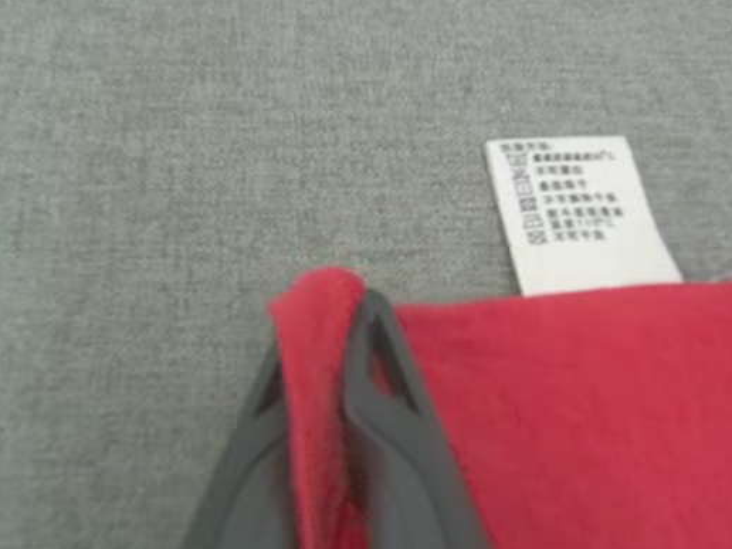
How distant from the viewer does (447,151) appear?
0.341ft

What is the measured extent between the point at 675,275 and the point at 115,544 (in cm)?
8.3

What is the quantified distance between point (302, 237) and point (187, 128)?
0.025 metres

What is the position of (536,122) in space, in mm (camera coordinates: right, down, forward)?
(26, -24, 108)

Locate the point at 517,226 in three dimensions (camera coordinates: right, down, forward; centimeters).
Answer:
(2.1, -0.7, 10.0)

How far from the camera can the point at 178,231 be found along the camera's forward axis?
94mm

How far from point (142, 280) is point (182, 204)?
12 mm

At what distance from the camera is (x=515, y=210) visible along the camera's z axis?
0.102 m

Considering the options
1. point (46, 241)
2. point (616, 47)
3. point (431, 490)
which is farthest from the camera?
point (616, 47)

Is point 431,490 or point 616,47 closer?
point 431,490

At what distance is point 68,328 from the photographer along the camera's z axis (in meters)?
0.087

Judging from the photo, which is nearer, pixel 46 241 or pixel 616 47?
pixel 46 241

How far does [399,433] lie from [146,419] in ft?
0.104

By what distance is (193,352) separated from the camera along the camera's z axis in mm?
88

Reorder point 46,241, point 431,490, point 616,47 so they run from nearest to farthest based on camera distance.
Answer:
point 431,490 < point 46,241 < point 616,47

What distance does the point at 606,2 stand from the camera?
4.78 inches

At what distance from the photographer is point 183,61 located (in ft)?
0.349

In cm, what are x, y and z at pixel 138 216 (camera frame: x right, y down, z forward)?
(-3.2, -0.8, 9.5)

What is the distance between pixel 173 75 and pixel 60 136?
0.020 metres

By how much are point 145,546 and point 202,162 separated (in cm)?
5.2

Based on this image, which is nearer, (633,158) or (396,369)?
(396,369)

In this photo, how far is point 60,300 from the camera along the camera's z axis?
0.089 m

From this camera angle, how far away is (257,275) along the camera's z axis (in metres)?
0.093
